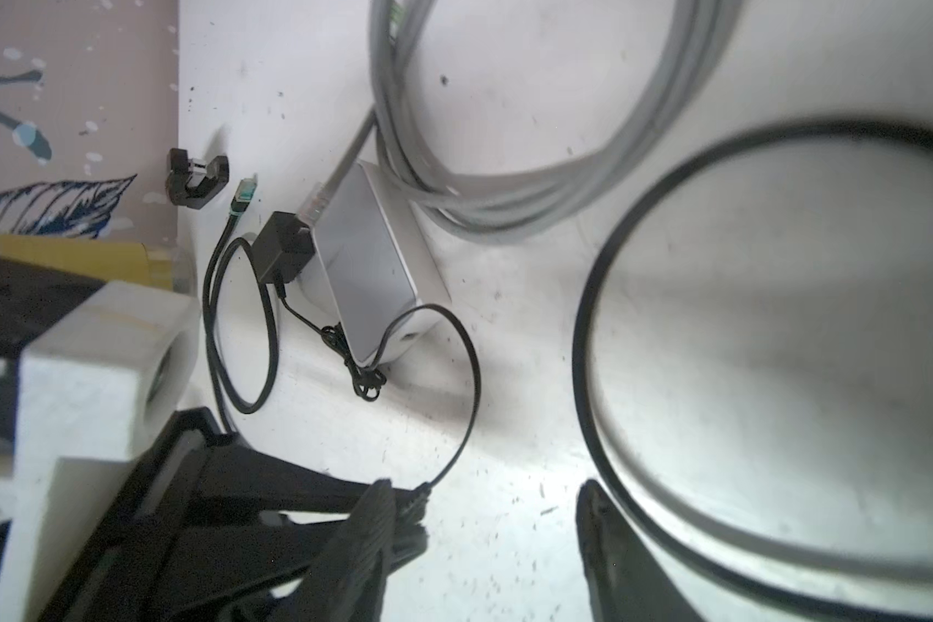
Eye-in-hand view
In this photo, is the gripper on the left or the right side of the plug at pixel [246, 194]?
Right.
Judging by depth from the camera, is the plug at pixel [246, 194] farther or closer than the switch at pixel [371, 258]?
Farther.
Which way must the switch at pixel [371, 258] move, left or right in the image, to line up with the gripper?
Right.
